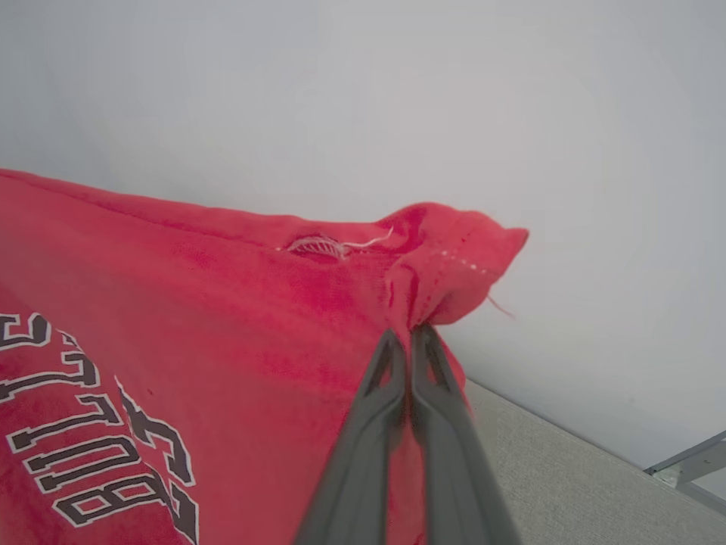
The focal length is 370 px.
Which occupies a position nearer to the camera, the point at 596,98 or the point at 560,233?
the point at 596,98

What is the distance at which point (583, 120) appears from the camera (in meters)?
0.287

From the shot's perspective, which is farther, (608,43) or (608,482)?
(608,482)

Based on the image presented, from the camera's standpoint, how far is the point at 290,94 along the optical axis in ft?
1.306

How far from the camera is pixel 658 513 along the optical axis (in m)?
0.341

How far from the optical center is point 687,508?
0.343m

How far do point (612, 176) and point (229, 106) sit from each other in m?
0.414

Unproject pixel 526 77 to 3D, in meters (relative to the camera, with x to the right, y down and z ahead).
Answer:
(0.131, -0.156, 0.286)

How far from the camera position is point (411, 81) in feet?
1.085

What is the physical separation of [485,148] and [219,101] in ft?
1.027

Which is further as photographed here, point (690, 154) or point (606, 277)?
point (606, 277)

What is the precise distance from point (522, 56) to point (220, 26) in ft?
0.968

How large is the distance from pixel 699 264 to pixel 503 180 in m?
0.200

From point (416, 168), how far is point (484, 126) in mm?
86

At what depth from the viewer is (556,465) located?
1.207ft

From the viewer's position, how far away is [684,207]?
0.962ft

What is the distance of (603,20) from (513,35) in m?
0.062

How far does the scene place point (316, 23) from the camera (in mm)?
335

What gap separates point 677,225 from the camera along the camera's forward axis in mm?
305

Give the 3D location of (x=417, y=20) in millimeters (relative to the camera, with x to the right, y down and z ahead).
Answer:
(43, -203, 295)

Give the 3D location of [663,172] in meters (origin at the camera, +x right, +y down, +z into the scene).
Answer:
(0.248, -0.082, 0.283)
